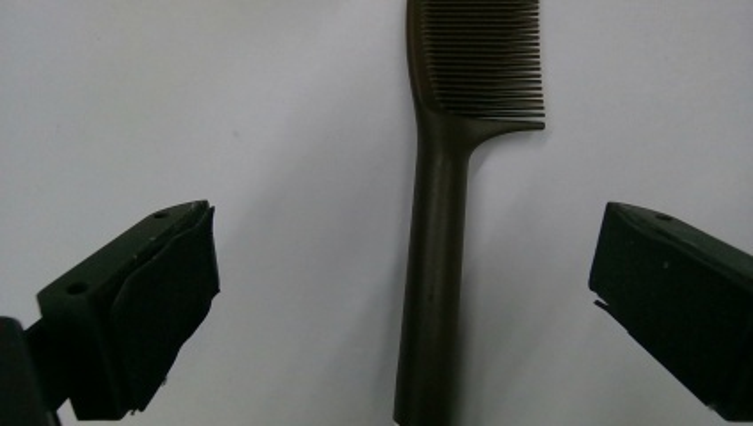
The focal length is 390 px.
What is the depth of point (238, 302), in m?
0.156
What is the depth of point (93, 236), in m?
0.177
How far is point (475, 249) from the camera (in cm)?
14.1
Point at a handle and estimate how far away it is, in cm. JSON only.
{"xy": [435, 252], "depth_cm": 12.6}
